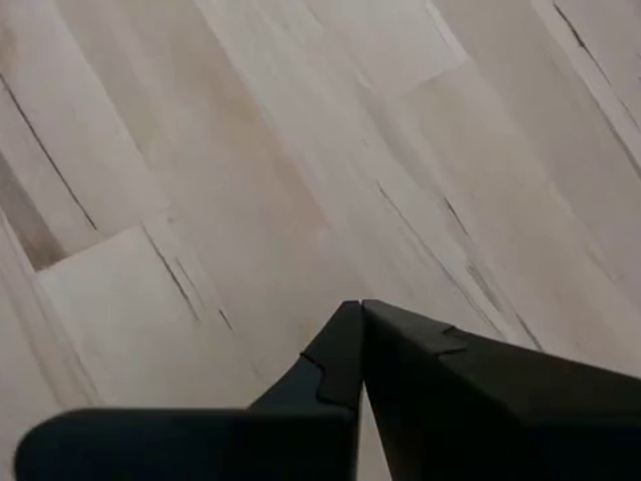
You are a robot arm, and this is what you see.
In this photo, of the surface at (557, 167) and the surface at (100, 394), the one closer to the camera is the surface at (100, 394).
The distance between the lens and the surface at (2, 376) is twelve centimetres.
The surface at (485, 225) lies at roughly sixteen centimetres from the camera.
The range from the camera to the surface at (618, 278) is seventeen centimetres.
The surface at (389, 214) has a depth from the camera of sixteen centimetres.
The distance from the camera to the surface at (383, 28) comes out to seventeen centimetres.
